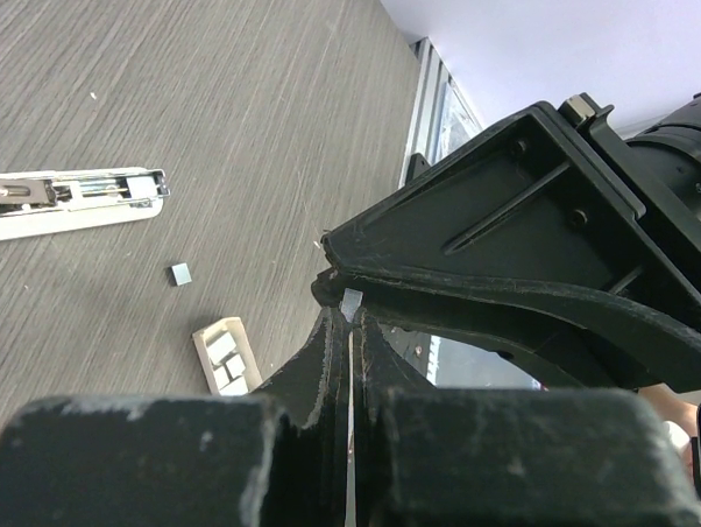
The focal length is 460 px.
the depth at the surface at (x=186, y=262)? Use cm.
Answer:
29.0 cm
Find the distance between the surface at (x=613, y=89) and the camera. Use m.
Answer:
0.669 m
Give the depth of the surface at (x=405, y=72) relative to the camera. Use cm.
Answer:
58.2 cm
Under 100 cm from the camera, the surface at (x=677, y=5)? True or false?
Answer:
True
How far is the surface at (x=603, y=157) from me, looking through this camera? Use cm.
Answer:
14.6 cm
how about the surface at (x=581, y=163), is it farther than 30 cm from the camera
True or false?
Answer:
False
